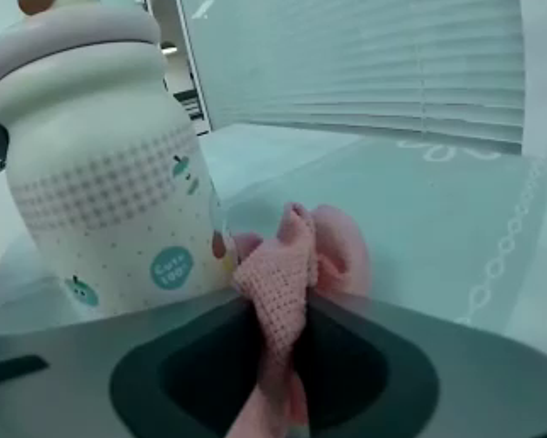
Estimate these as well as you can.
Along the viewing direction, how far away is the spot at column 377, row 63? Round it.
around 35 centimetres
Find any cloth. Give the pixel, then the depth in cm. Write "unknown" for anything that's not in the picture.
column 289, row 272, 11 centimetres
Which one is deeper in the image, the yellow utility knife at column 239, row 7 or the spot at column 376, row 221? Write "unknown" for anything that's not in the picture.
unknown
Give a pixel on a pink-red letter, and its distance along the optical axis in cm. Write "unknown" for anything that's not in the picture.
unknown
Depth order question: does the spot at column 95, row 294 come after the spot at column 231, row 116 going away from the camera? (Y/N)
N
